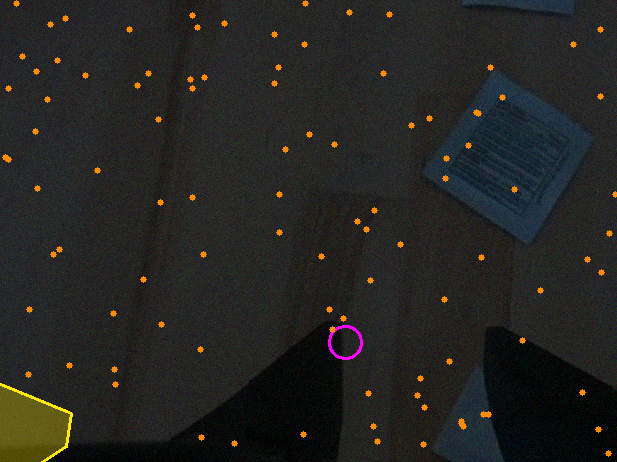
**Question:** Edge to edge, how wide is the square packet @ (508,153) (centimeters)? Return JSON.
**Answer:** {"result_cm": 5}

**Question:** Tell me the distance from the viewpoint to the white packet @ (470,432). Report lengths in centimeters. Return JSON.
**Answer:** {"result_cm": 18}

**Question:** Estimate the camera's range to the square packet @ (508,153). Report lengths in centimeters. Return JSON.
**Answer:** {"result_cm": 20}

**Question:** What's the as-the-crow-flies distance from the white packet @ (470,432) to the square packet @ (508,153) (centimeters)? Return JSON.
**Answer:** {"result_cm": 11}

